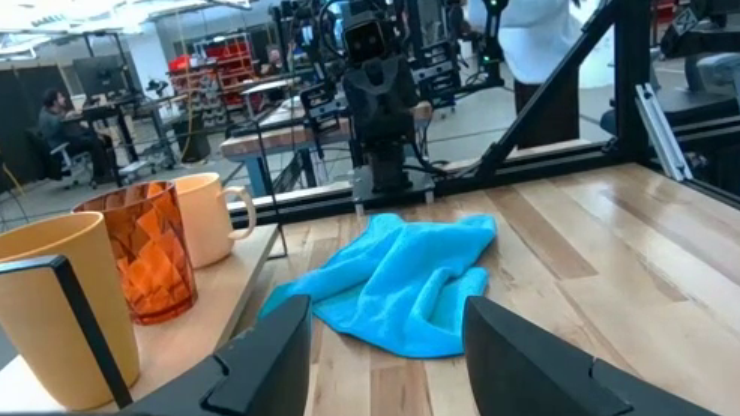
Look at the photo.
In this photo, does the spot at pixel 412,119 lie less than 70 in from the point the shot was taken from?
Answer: Yep
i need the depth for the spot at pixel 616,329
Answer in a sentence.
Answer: It's 15.1 in away.
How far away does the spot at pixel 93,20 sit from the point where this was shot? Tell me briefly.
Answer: 175.3 in from the camera.
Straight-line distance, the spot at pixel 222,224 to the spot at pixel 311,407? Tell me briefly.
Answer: 10.3 in or so.
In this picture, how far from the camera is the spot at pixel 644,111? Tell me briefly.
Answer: About 28.0 in from the camera.
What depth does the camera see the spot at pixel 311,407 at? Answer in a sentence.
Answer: It's roughly 14.0 in from the lens.
